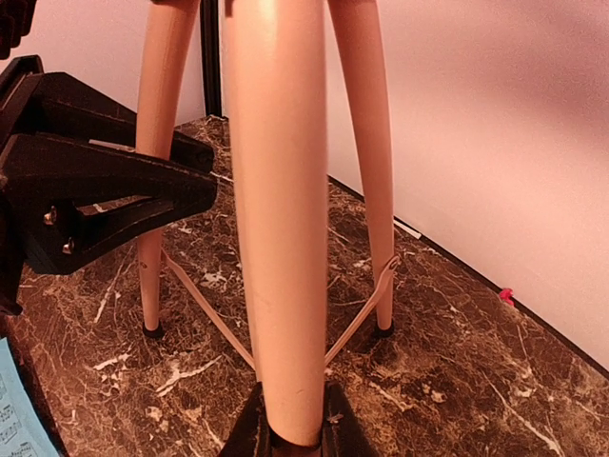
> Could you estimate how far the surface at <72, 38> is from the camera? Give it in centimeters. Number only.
42.2
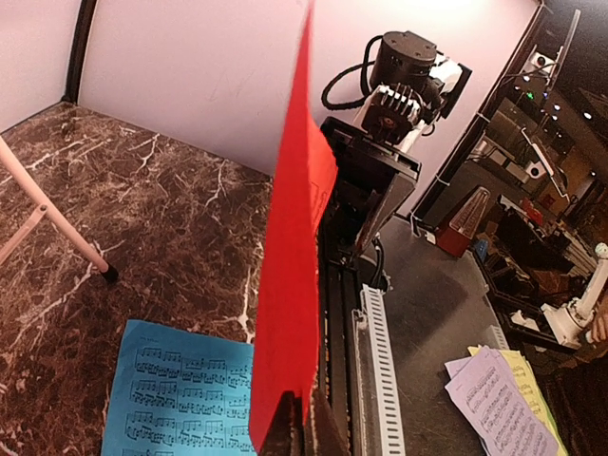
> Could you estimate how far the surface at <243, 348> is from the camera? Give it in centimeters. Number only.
38.6
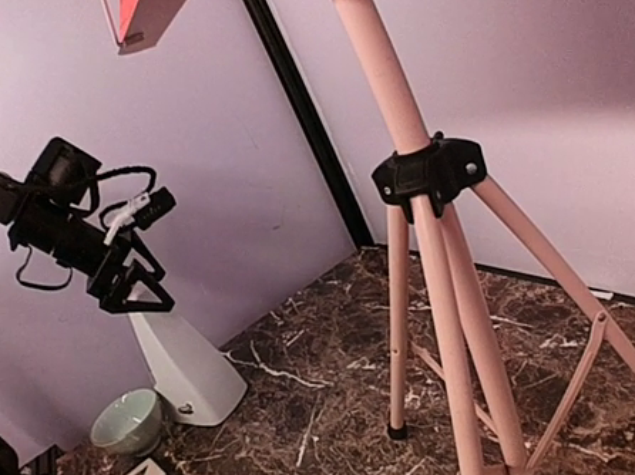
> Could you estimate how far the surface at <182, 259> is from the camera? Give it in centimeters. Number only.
83.2
